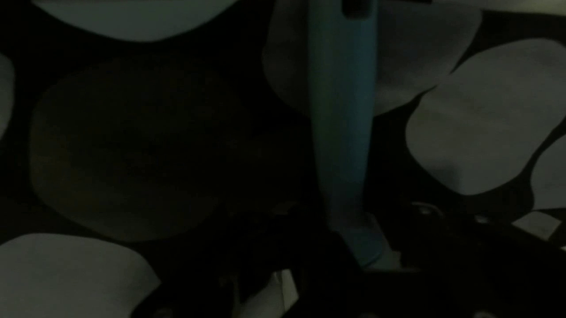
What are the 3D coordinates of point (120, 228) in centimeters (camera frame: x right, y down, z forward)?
(-7.1, 3.0, 14.1)

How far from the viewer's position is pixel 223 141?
0.442 ft

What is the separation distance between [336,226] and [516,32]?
0.11 metres

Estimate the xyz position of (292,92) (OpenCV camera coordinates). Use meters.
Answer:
(0.003, -0.027, 0.131)

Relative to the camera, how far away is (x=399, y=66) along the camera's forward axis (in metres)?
0.14

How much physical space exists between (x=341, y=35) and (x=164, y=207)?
0.330 feet

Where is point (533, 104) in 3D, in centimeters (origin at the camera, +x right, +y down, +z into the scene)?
(12.0, -2.7, 15.7)

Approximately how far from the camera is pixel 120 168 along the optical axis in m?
0.13

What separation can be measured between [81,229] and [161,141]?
0.173ft

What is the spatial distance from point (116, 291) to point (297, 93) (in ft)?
0.42

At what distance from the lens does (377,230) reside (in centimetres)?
15.9

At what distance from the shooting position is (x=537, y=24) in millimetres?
137

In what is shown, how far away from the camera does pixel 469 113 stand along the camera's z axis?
154mm

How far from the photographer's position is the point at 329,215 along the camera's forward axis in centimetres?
15.1

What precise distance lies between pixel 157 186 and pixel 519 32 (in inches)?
6.53

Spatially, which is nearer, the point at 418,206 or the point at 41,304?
the point at 418,206

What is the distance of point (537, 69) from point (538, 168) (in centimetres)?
6.5

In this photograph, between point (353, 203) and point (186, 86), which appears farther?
point (353, 203)

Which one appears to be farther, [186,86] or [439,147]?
[439,147]

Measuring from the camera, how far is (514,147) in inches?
6.72

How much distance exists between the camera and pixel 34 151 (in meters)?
0.12
